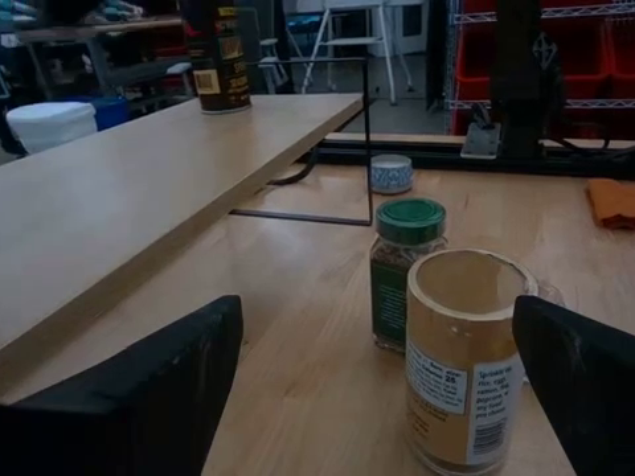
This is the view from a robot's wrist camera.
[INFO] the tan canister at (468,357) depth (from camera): 18.2 centimetres.
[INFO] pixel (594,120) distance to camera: 176.4 centimetres.
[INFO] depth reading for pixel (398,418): 26.6 centimetres.
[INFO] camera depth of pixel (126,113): 317.6 centimetres.
